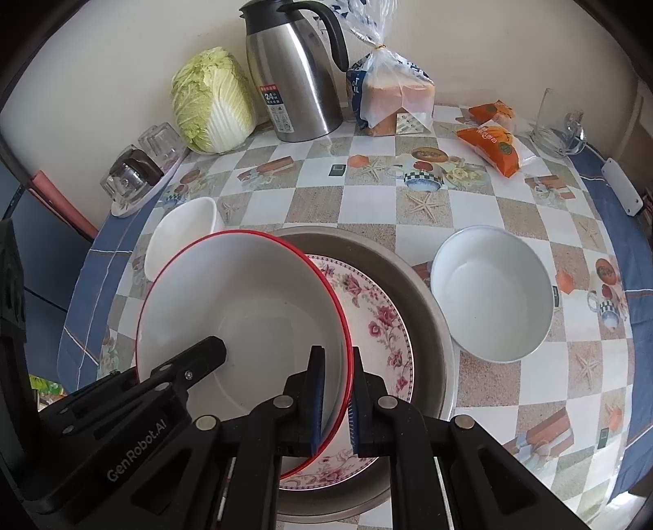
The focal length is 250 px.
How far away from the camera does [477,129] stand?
0.265 meters

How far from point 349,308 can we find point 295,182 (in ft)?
0.711

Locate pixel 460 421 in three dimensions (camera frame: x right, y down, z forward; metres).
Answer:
(0.041, 0.043, 0.064)

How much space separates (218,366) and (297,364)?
5.0cm

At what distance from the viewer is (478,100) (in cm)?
32.7

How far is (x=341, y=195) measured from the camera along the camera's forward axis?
0.298 meters

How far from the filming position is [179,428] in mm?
77

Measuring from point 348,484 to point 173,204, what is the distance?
489 mm

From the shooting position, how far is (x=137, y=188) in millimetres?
409

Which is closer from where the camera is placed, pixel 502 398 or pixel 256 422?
pixel 256 422

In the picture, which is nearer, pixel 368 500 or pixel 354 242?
pixel 368 500

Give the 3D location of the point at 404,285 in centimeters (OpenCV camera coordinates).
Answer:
(5.2, -0.2, 17.4)

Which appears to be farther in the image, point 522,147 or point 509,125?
point 509,125

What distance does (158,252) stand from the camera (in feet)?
0.864

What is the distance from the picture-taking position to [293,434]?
66 millimetres

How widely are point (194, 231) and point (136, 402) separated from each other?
286 millimetres

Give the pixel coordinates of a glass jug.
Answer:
(559,126)

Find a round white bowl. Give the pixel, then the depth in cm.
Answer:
(494,294), 19.2 cm

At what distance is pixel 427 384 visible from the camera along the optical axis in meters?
0.144
